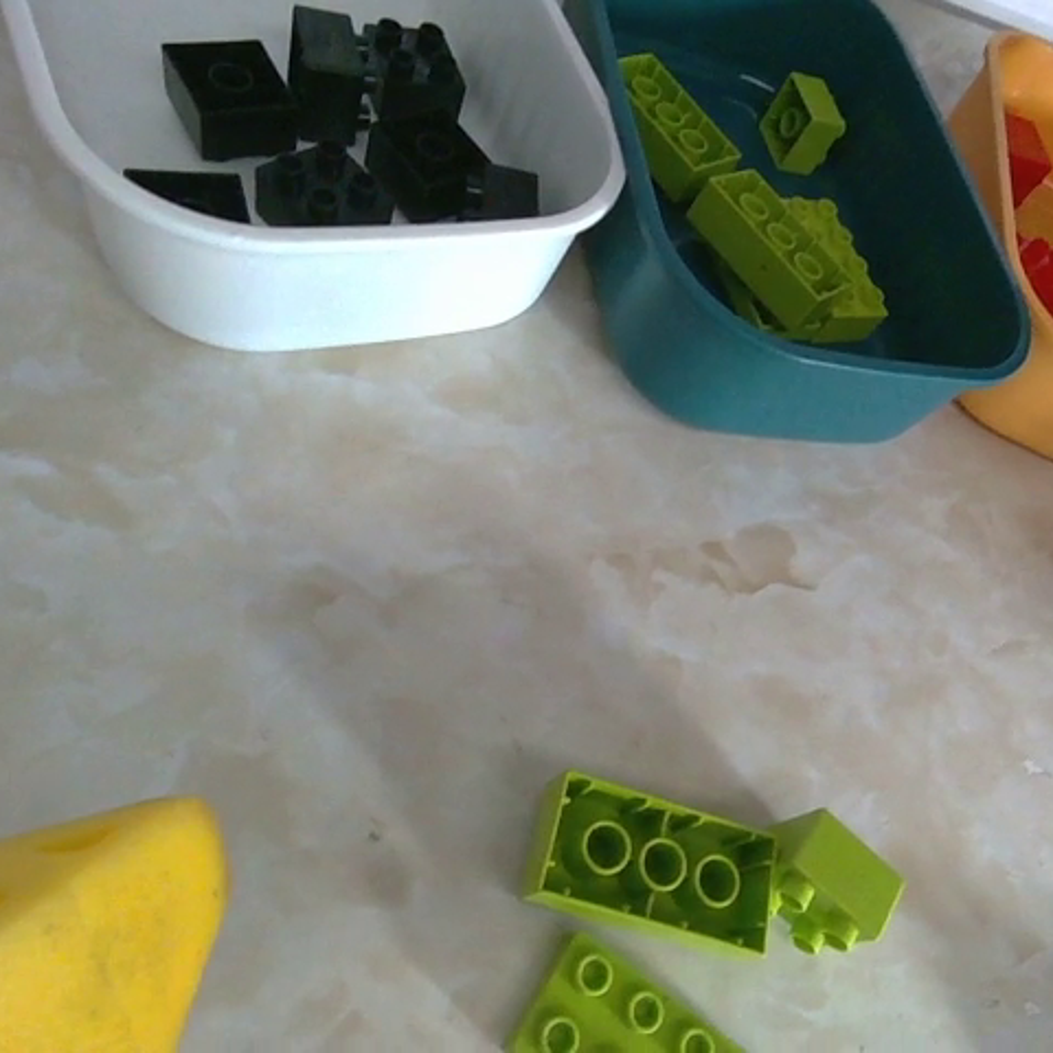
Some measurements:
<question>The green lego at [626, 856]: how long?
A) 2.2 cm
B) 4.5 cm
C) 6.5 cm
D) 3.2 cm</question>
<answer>C</answer>
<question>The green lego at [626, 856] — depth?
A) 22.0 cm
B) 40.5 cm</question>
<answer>A</answer>
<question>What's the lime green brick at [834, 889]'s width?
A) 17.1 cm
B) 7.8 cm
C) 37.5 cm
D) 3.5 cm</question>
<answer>D</answer>
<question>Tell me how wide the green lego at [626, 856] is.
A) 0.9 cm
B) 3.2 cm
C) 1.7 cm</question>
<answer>B</answer>
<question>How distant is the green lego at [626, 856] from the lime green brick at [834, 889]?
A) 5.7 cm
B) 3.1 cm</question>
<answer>A</answer>
